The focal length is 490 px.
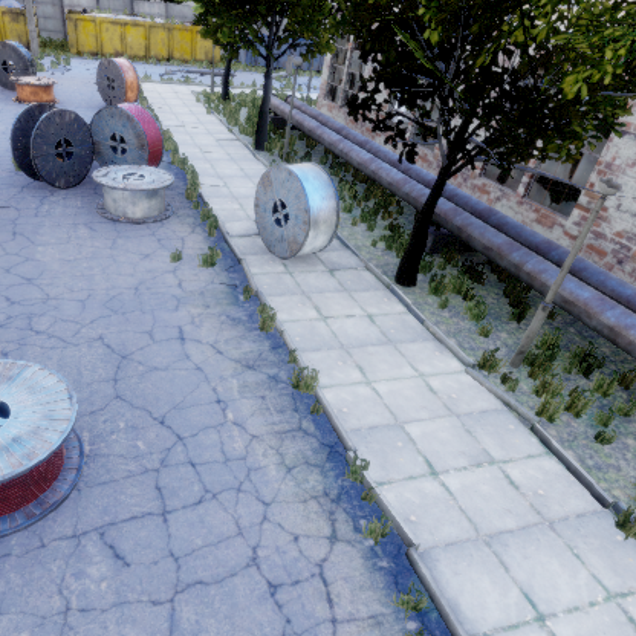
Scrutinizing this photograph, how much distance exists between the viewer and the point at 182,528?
5.27 m

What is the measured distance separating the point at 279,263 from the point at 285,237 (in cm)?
61

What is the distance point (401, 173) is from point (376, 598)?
1240 cm

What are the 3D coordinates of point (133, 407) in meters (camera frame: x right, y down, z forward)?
(-2.71, 1.32, 6.76)

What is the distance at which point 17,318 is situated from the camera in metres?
8.03

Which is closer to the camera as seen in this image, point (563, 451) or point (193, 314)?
point (563, 451)

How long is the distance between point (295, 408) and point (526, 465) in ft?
11.1

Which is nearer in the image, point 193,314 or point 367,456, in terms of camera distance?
point 367,456

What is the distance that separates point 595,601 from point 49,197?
14.3 m

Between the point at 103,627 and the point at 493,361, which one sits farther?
the point at 493,361

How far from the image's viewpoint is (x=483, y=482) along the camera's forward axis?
271 inches

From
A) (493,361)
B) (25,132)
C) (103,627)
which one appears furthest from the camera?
(25,132)

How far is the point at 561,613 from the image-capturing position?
542 cm

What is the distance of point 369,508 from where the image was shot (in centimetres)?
609

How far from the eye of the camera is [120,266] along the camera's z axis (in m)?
10.3

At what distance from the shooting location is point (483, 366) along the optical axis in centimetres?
922

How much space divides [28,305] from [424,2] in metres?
8.03

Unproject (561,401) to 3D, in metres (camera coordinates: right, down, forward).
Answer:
(4.05, 1.48, 8.90)

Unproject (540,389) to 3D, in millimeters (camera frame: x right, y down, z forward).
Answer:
(3662, 1256, 8788)

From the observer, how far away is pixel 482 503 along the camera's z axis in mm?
6539

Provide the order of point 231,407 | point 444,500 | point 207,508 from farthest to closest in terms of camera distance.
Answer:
point 231,407 → point 444,500 → point 207,508

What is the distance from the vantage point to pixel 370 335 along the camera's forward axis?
964 cm

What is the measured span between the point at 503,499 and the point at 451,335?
13.2 feet
